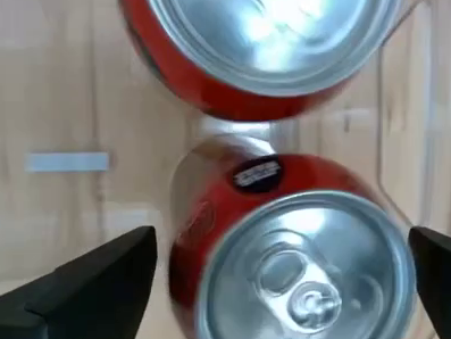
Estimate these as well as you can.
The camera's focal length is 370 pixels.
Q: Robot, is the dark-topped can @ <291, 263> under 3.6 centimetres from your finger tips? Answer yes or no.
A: Yes
